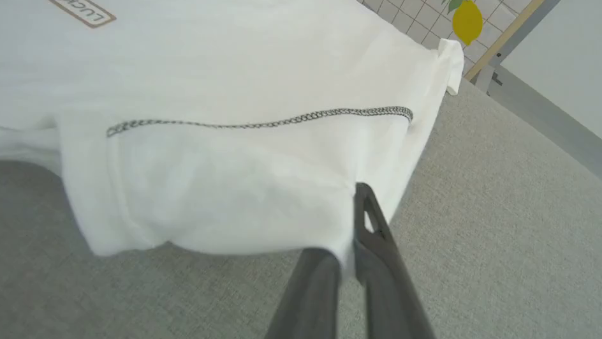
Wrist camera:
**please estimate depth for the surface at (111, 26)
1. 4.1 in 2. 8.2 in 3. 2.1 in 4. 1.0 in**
2.

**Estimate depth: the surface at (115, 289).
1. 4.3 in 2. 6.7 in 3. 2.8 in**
2.

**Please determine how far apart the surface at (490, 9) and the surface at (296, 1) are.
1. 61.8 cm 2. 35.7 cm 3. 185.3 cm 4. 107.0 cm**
1.

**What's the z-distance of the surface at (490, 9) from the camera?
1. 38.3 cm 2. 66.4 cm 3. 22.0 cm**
2.

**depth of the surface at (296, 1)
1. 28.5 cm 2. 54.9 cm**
1.

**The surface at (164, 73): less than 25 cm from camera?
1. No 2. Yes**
2.

